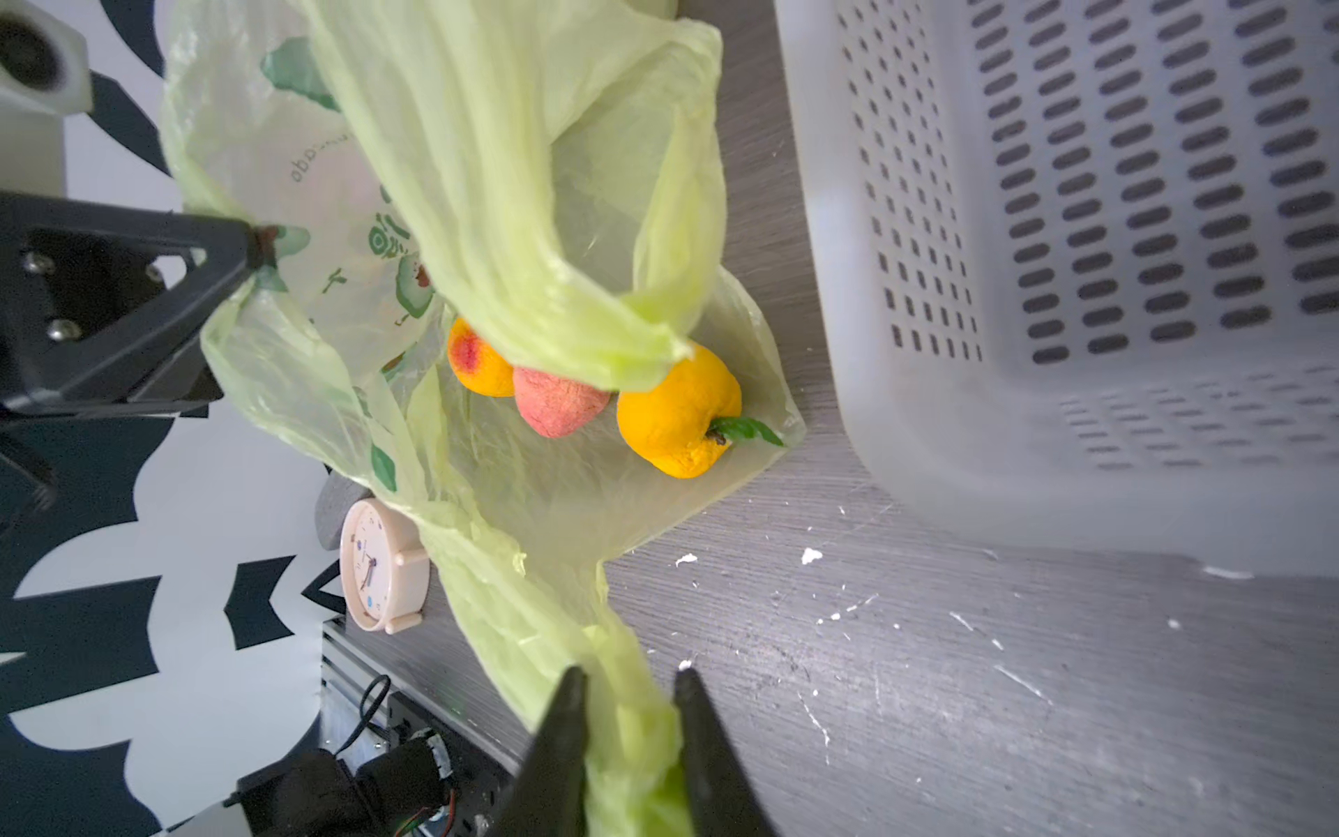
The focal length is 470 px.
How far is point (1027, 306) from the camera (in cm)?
18.2
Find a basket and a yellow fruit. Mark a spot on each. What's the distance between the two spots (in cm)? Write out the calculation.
Basket: pixel (1071, 178), depth ≈ 17.4 cm
Yellow fruit: pixel (667, 416), depth ≈ 19.8 cm
Gap in the image plane ≈ 17.0 cm
Depth gap = 19.8 - 17.4 = 2.4 cm
Distance = √(gap in the image plane² + depth gap²) = √(17.0² + 2.4²) = 17.2 cm
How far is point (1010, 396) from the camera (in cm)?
18.0
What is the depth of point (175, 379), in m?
0.181
